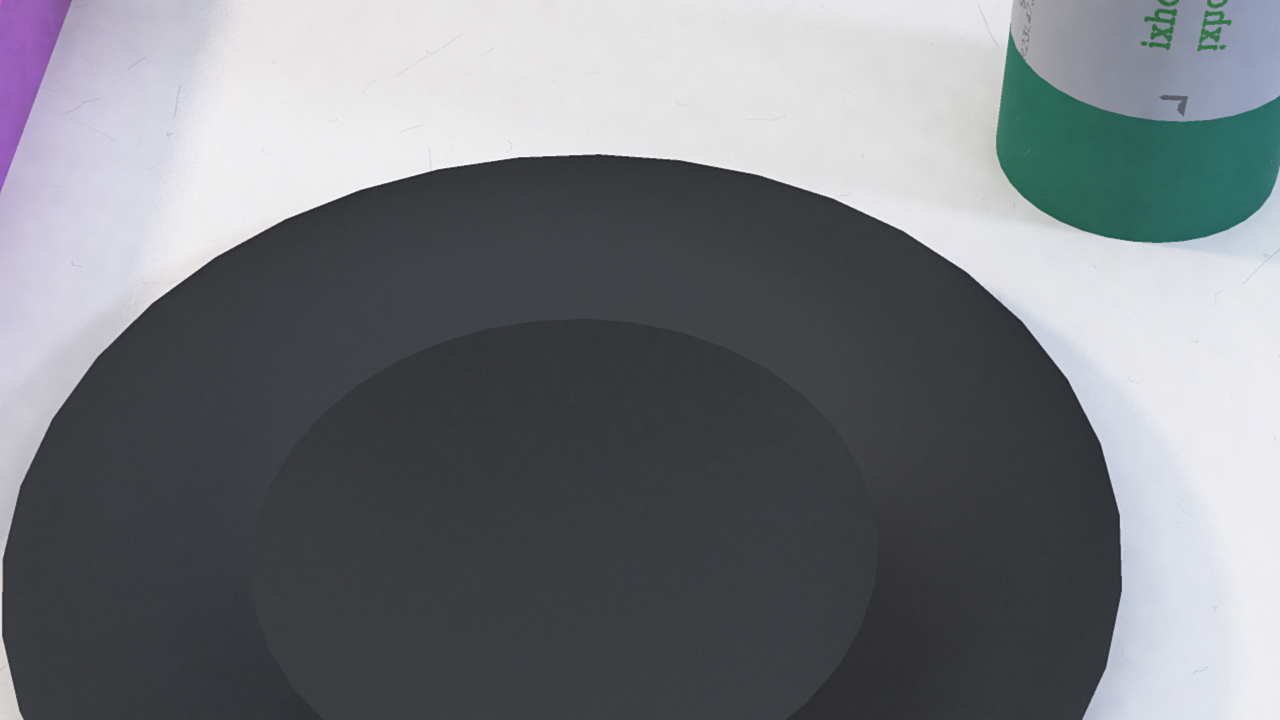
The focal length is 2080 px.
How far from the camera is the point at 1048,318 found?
20.58 inches

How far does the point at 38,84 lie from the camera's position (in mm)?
600

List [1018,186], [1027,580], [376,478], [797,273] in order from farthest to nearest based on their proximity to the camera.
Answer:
[1018,186], [797,273], [376,478], [1027,580]

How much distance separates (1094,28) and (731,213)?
0.333 feet

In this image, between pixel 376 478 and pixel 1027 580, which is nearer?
pixel 1027 580

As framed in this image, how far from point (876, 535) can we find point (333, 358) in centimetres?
14.0

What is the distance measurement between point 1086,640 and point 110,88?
1.076ft

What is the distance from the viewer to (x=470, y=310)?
520 mm

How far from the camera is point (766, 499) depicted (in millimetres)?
476

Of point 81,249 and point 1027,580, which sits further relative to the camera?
point 81,249

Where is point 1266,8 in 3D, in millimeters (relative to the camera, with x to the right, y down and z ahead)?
(149, -84, 495)

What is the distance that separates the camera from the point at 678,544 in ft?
1.53

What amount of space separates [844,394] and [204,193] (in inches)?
7.43

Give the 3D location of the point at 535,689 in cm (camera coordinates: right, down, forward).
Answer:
(-2.2, 7.0, 43.9)

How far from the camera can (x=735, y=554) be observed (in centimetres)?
46.4

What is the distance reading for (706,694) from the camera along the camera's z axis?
43.7cm

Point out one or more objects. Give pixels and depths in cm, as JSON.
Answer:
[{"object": "plate", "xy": [568, 472], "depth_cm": 48.3}]

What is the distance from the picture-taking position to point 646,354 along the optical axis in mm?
511
